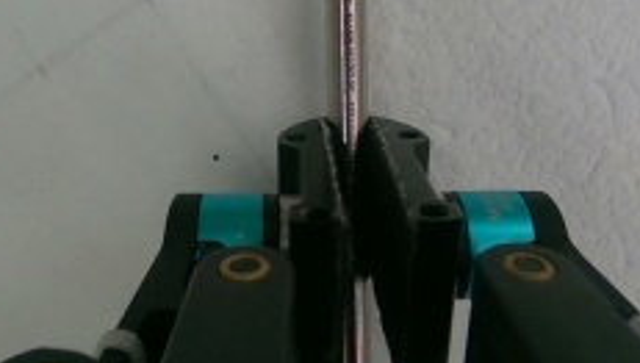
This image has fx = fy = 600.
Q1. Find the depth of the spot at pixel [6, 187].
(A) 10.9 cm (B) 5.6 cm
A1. A

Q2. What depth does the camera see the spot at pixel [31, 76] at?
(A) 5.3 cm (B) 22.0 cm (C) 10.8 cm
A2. C

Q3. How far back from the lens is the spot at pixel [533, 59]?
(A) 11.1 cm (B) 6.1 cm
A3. A

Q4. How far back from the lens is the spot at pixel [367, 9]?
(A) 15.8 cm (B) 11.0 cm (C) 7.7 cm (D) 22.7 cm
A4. B

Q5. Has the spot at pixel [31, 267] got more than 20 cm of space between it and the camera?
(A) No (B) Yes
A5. A

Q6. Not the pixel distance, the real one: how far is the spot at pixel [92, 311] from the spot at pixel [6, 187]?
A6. 2.8 cm

